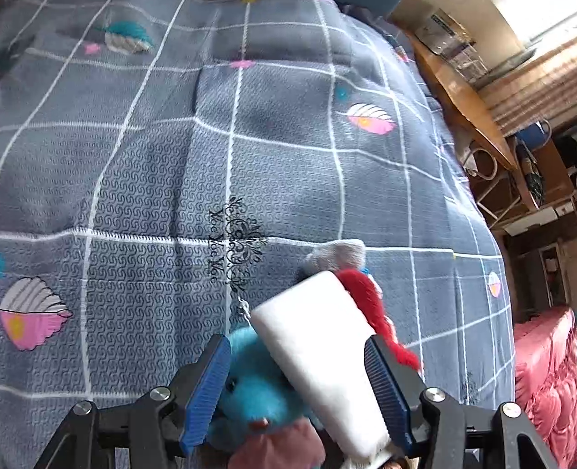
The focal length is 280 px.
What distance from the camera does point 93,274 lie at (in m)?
0.15

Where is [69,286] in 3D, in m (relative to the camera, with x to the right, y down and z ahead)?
(-0.139, 0.028, 0.135)

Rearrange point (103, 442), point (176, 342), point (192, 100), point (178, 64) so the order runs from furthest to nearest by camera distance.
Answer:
point (178, 64) > point (192, 100) > point (176, 342) > point (103, 442)

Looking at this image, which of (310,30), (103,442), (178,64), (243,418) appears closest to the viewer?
(103,442)

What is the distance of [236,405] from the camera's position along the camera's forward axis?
0.12 metres

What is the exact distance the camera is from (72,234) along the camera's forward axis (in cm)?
14.2

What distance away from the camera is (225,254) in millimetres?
199

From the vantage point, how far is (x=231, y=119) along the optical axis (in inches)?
9.46

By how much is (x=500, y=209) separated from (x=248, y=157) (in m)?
1.87

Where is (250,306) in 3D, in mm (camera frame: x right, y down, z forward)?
(-28, 52, 195)

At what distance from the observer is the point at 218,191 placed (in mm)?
215

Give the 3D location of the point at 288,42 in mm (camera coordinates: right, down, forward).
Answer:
(-2, -244, 293)

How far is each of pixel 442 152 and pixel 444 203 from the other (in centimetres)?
20.5

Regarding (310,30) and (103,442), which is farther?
(310,30)

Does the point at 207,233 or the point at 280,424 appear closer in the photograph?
the point at 280,424

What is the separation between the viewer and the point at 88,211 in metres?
0.15

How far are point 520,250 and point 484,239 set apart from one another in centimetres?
217.6

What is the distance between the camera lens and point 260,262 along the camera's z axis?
208 mm

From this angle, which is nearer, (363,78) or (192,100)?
(192,100)

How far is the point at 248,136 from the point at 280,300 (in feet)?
0.56

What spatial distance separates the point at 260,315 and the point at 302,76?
26.5 cm

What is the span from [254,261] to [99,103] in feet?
0.69

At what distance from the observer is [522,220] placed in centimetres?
152.0
